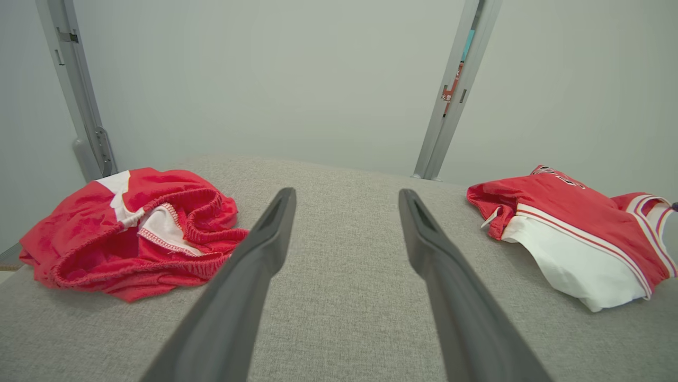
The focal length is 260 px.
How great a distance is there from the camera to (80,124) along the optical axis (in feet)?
2.230

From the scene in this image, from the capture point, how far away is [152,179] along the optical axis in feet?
0.975

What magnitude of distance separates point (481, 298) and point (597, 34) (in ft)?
2.794

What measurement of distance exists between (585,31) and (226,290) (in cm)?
87.3

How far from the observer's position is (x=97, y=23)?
24.52 inches

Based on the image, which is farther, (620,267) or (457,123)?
(457,123)

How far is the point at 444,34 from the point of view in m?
0.595

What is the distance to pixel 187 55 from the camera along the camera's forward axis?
652 mm

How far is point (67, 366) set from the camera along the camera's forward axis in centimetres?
15.5

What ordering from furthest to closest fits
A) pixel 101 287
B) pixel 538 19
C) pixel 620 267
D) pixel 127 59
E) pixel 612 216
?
pixel 127 59 → pixel 538 19 → pixel 612 216 → pixel 620 267 → pixel 101 287

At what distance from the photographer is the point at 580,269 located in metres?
0.249

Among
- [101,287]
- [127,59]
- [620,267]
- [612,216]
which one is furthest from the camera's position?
[127,59]

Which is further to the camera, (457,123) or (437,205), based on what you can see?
(457,123)

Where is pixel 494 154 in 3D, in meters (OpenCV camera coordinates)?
(0.443, -0.084, 0.725)

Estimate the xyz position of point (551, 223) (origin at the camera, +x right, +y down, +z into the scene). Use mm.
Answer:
(247, 45, 292)

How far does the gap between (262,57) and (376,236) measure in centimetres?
56.6

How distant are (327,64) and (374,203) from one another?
442 mm

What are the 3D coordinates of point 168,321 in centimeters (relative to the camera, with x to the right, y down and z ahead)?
(-12.8, 10.4, 19.0)

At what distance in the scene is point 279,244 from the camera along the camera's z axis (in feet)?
0.275

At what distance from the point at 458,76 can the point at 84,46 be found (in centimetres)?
98.4

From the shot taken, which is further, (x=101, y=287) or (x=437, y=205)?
(x=437, y=205)

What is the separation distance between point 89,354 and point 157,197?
140 millimetres

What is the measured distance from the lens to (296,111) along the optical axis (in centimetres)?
70.4
